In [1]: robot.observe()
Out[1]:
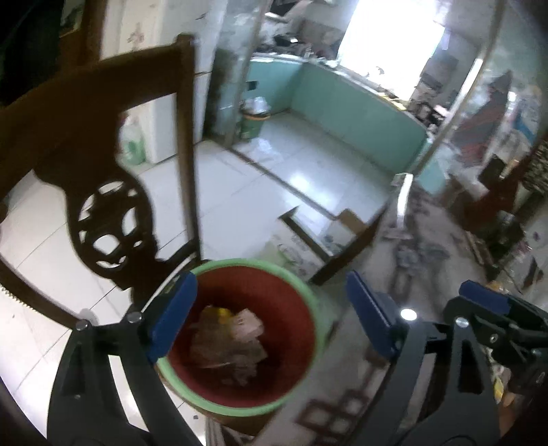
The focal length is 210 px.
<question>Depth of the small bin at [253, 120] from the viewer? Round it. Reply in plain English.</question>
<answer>It's roughly 1.6 m from the lens.</answer>
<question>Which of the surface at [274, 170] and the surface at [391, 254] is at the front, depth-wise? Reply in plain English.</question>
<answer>That would be the surface at [391, 254].</answer>
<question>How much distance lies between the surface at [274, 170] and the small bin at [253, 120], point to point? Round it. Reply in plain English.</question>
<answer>It comes to 0.5 m.</answer>
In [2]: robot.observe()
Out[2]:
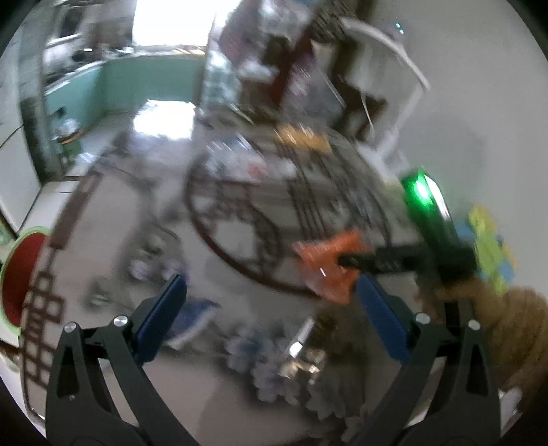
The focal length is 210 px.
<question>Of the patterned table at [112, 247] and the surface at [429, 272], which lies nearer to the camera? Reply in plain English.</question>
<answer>The surface at [429, 272] is closer to the camera.</answer>
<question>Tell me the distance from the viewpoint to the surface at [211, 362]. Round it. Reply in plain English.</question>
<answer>Somewhere near 0.2 m.</answer>
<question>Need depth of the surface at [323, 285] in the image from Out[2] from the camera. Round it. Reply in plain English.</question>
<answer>It's 0.3 m away.</answer>
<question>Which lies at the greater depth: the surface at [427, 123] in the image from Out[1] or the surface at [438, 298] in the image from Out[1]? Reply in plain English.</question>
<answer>The farther one is the surface at [427, 123] in the image from Out[1].</answer>
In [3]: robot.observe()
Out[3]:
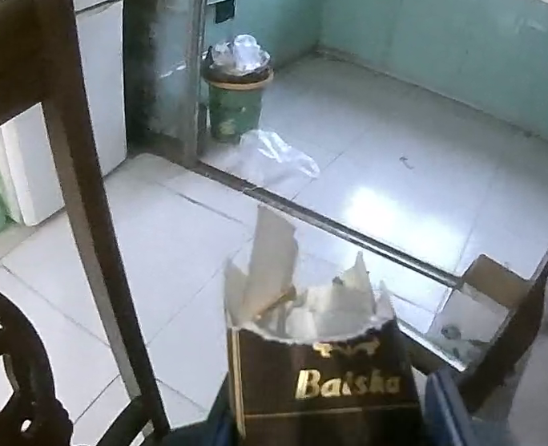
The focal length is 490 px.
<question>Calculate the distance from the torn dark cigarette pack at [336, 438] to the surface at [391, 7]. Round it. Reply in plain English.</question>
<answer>About 2.7 m.</answer>
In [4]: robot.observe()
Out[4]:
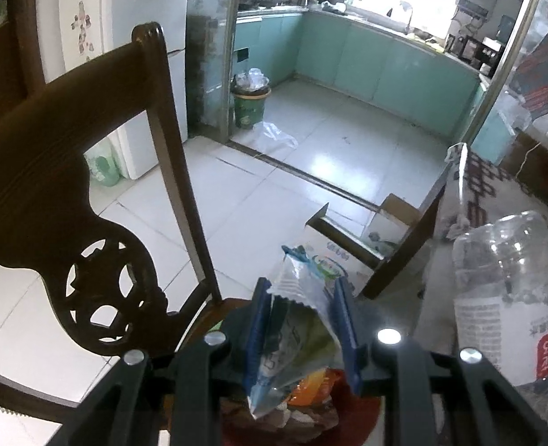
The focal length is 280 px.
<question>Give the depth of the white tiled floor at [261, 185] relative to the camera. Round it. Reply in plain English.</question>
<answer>1.5 m, roughly.</answer>
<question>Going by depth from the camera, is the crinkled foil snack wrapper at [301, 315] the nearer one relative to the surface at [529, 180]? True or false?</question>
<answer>true</answer>
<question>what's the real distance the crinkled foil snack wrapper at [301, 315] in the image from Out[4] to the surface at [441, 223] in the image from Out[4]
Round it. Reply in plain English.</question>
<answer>Around 0.4 m.</answer>
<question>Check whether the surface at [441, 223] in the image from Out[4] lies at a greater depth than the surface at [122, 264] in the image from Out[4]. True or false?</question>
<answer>true</answer>
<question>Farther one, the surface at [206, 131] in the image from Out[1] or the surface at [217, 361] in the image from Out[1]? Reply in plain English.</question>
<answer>The surface at [206, 131] in the image from Out[1].</answer>
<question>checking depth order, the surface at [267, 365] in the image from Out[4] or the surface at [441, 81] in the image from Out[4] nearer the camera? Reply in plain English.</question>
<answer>I'd say the surface at [267, 365] in the image from Out[4].</answer>
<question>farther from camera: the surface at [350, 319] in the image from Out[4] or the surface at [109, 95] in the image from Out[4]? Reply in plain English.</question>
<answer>Probably the surface at [109, 95] in the image from Out[4].</answer>
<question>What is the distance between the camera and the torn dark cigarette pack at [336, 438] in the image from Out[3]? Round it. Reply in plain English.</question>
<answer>It's 0.1 m away.</answer>
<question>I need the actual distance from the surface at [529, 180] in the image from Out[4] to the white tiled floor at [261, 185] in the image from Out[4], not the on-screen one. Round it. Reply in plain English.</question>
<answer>~1.3 m</answer>
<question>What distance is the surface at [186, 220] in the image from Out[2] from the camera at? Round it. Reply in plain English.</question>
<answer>Around 0.3 m.</answer>
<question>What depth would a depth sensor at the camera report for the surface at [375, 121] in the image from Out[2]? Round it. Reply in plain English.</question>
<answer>Around 0.8 m.</answer>
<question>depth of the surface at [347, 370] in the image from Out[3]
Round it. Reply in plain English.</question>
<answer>Its depth is about 0.1 m.</answer>
